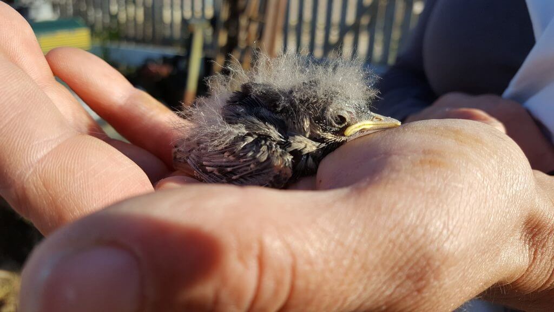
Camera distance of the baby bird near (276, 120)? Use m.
0.182 m, roughly.
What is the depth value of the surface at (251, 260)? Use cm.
Roughly 11.8 cm from the viewpoint.
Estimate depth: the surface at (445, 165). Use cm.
13.5 cm, roughly.
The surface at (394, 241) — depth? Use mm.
Approximately 126 mm.
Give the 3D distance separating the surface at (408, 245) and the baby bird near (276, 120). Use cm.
Close to 6.8 cm.
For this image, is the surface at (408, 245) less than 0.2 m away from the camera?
Yes.
